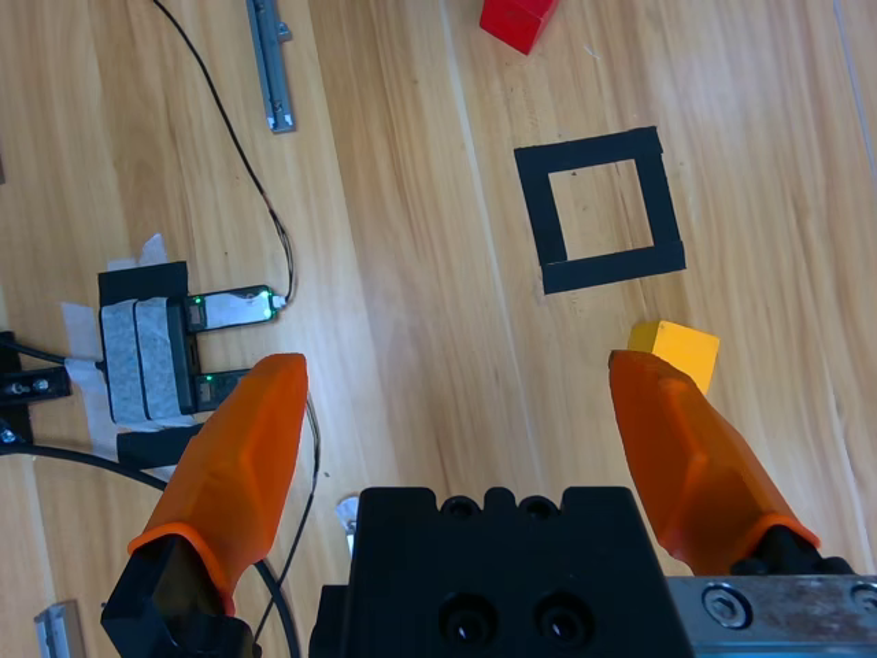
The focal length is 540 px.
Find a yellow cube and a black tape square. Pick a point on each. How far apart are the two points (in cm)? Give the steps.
Yellow cube: at (689, 350), depth: about 32.9 cm
Black tape square: at (565, 274), depth: about 36.4 cm
Difference across the image: about 8.5 cm
Depth difference = 36.4 - 32.9 = 3.5 cm
Distance = sqrt(difference across the image^2 + depth difference^2) = sqrt(8.5^2 + 3.5^2) = 9.2 cm
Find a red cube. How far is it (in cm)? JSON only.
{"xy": [515, 21], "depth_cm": 34.4}
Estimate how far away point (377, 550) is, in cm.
7.3
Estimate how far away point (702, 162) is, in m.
0.375
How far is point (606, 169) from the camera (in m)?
0.370
